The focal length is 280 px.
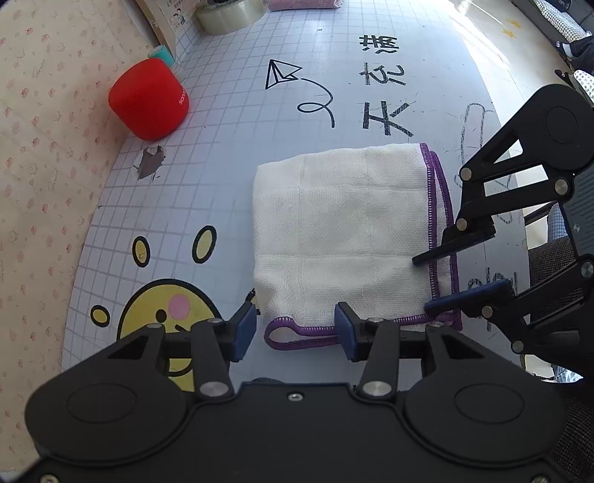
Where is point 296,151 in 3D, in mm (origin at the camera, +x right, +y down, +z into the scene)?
(2, -82, 236)

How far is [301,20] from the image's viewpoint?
0.32 meters

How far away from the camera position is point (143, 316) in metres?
0.21

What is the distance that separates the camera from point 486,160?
0.11 meters

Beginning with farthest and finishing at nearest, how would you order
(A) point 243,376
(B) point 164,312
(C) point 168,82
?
(C) point 168,82, (B) point 164,312, (A) point 243,376

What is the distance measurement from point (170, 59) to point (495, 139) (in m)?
0.37

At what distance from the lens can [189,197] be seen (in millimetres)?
241

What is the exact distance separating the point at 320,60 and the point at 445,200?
22.6cm

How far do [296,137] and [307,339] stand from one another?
0.17 meters

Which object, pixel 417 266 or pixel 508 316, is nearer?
pixel 508 316

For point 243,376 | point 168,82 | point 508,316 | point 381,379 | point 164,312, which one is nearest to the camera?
point 381,379

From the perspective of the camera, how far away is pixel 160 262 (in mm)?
225

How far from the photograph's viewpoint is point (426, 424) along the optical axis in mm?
41

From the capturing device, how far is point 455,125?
0.22 meters

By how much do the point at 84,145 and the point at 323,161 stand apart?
0.880 feet

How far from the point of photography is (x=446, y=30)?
27.2 centimetres

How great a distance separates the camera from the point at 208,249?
0.722 feet

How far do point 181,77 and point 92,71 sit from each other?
13.2 centimetres

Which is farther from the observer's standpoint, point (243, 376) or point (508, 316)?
point (243, 376)

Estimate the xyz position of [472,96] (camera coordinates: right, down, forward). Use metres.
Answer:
(0.196, -0.163, 0.227)

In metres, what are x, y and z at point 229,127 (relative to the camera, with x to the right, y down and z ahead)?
(-0.067, -0.120, 0.262)

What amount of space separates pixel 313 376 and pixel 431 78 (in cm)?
31.8

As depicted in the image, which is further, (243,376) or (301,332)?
(243,376)
